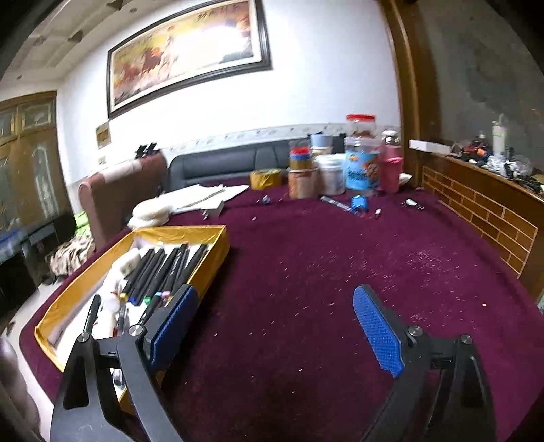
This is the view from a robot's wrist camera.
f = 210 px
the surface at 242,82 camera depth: 151 centimetres.
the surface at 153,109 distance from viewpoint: 161 centimetres.
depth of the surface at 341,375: 15 centimetres.
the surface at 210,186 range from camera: 81 centimetres.
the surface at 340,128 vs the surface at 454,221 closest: The surface at 454,221.
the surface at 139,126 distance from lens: 169 centimetres.
